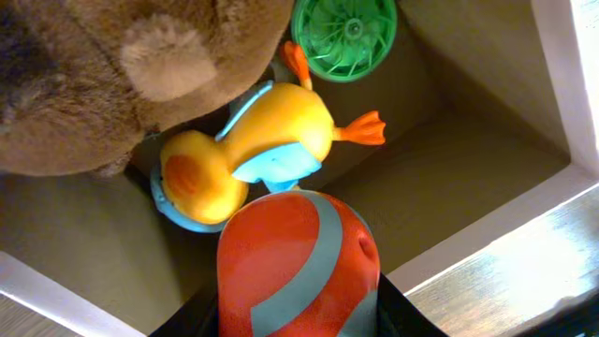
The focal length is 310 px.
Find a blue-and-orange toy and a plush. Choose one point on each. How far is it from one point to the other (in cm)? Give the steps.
Blue-and-orange toy: pixel (269, 148), depth ≈ 14.5 cm
Plush: pixel (119, 66), depth ≈ 8.3 cm
Offset in the image plane ≈ 3.9 cm
Depth offset = 14.5 - 8.3 = 6.2 cm
Straight-line distance = √(offset in the image plane² + depth offset²) = √(3.9² + 6.2²) = 7.3 cm
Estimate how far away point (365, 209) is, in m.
0.172
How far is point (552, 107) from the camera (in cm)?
10.4
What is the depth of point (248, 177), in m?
0.152
